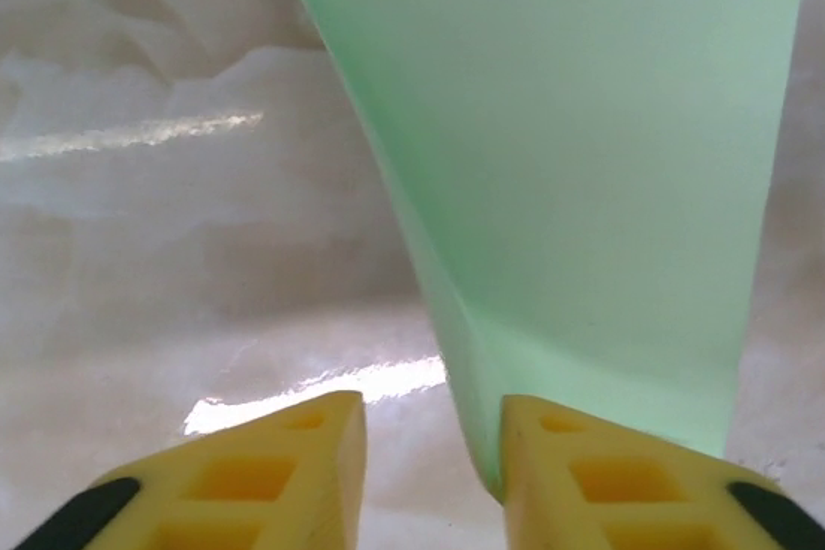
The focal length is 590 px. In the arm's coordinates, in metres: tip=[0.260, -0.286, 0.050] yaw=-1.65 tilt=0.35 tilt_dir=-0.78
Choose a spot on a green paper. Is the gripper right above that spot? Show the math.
Green paper: pixel (567, 90)
Spot straight below the gripper: (394, 330)
Offset right in the image ≈ 0.037 m
Offset up in the image ≈ 0.053 m
Image right, in the arm's axes = (cos(yaw), sin(yaw)) = (cos(-1.65), sin(-1.65)) = (-0.079, -0.997)
Image up, in the arm's axes = (-sin(yaw), cos(yaw)) = (0.997, -0.079)
Move = offset right × image right + offset up × image up = 0.037 × (-0.079, -0.997) + 0.053 × (0.997, -0.079) = (0.050, -0.041) m
New position = tip + move = (0.260, -0.286) + (0.050, -0.041) = (0.310, -0.327) m
Length of the move = √(0.050² + (-0.041)²) = 0.065 m
Lined up (within 0.02 m)? 0.065 ≥ 0.02, so no
